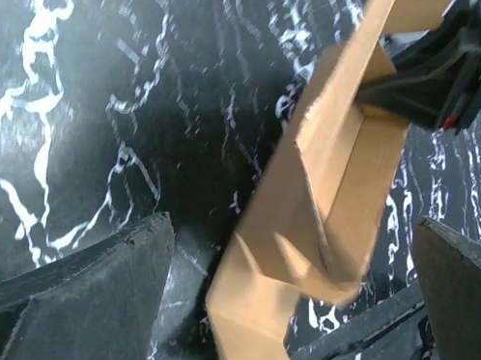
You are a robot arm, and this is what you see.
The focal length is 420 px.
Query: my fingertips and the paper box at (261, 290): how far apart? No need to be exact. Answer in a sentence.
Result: The separation between the fingertips and the paper box at (261, 290) measures 0.19 meters.
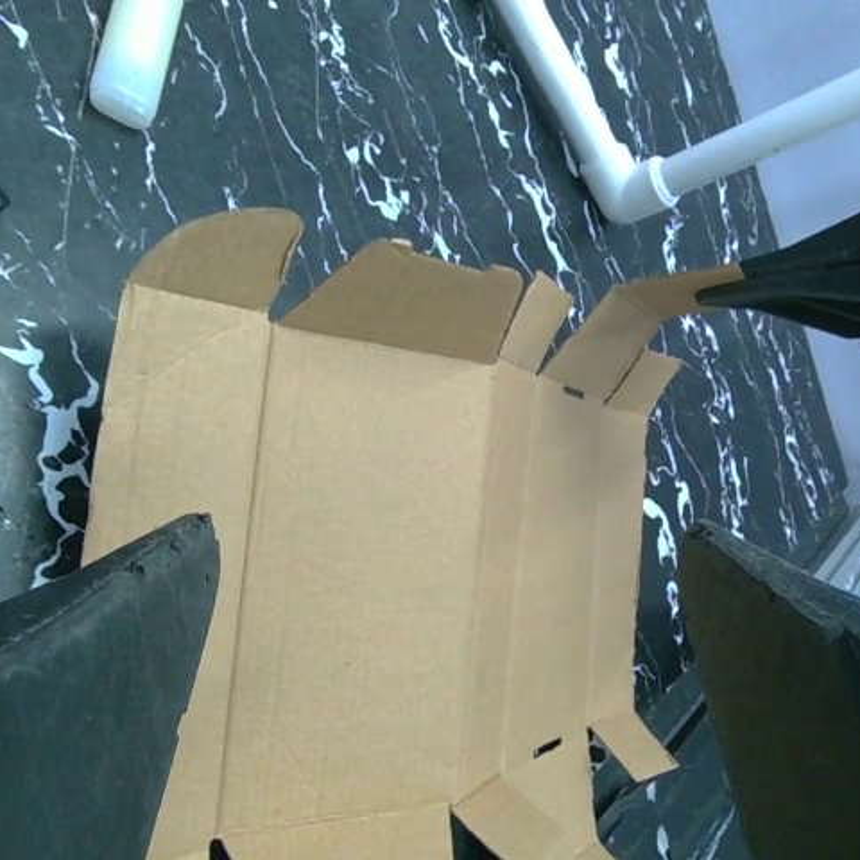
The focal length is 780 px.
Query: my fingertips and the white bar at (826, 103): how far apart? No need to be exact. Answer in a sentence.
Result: The separation between the fingertips and the white bar at (826, 103) measures 0.40 meters.
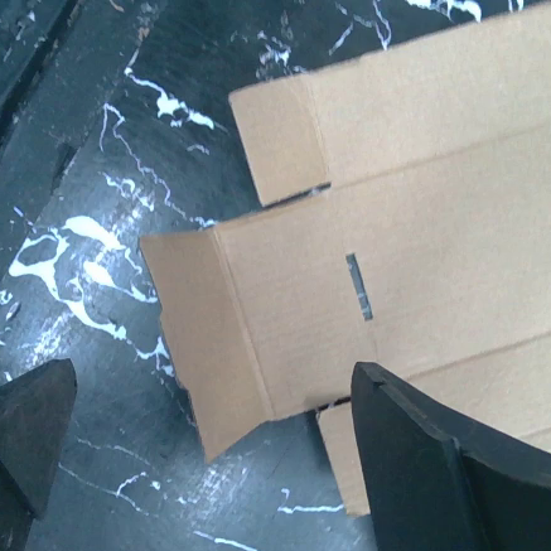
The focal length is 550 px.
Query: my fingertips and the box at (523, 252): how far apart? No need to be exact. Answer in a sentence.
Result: The separation between the fingertips and the box at (523, 252) measures 0.17 meters.
